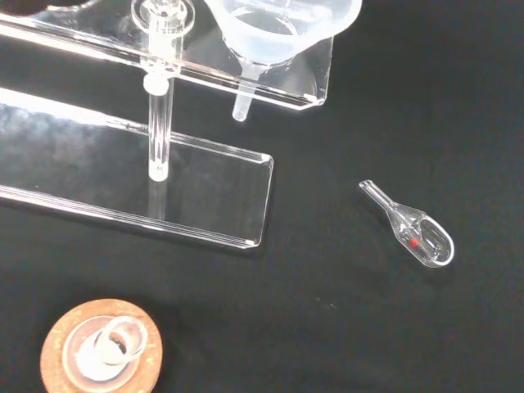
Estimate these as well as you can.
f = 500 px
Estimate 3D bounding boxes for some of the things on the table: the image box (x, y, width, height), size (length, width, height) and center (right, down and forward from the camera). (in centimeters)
small glass funnel: [359, 180, 95, 88], [10.6, 3.2, 2.1], [13.3, 2.4, 47.0] cm

